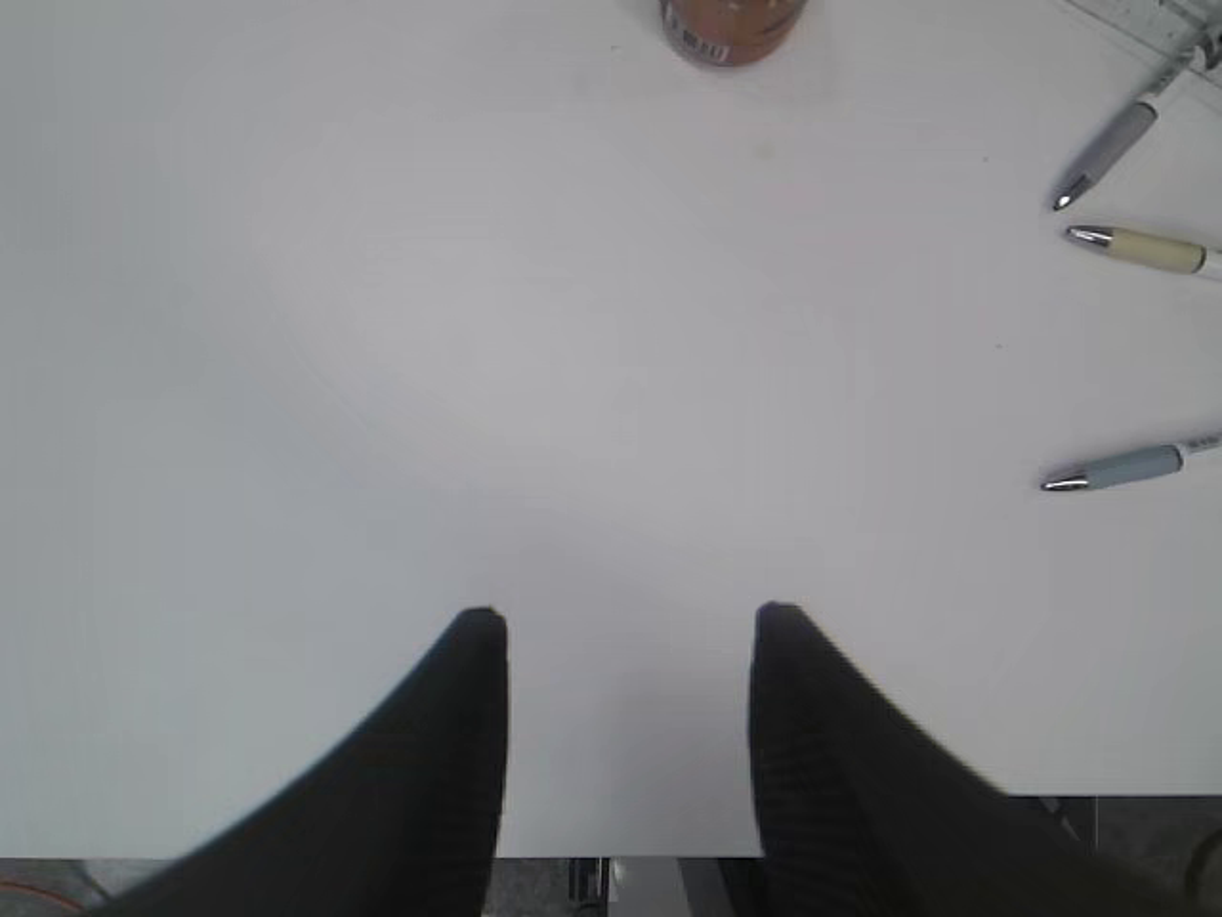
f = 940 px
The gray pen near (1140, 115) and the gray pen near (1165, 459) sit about 0.140 m from each other.
